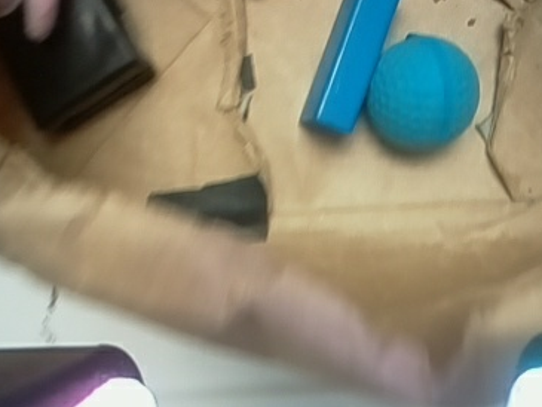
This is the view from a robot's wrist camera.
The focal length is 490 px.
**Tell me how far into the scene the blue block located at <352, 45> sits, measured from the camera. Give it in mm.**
The blue block located at <352, 45> sits about 168 millimetres away.

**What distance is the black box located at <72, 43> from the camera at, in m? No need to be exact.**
Approximately 0.17 metres.

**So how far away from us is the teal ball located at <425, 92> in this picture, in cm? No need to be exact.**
The camera is 16 centimetres from the teal ball located at <425, 92>.

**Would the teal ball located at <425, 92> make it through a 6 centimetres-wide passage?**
yes

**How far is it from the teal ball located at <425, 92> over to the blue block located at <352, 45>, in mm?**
~30 millimetres

